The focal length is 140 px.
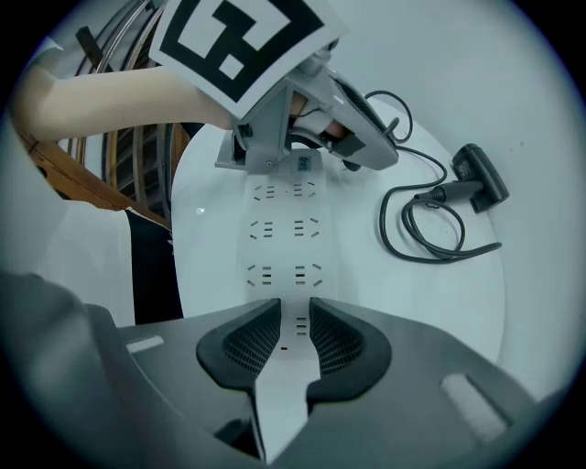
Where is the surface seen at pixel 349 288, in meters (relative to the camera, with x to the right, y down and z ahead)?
(0.056, 0.058, 0.130)

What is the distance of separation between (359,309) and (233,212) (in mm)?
168

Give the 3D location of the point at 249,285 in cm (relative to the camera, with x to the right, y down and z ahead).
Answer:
(-4.2, 5.0, 12.0)

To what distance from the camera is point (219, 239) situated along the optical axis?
0.510 feet

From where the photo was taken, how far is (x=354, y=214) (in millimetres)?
156

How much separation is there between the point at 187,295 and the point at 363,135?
0.236m

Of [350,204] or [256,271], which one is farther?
[350,204]

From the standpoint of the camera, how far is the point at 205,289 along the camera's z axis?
13.7cm

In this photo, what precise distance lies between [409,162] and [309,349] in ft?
0.981

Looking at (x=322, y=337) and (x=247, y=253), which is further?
(x=247, y=253)

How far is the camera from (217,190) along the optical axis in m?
0.180

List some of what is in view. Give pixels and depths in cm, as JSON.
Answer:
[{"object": "white power strip", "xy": [285, 247], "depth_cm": 12.6}]

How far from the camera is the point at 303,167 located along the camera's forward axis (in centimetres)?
14.8

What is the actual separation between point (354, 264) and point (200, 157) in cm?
30.4

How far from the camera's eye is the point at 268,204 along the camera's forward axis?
0.137 metres

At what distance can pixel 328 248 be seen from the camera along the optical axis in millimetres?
125

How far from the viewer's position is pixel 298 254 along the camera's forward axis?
125 millimetres

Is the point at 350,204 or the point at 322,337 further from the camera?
the point at 350,204
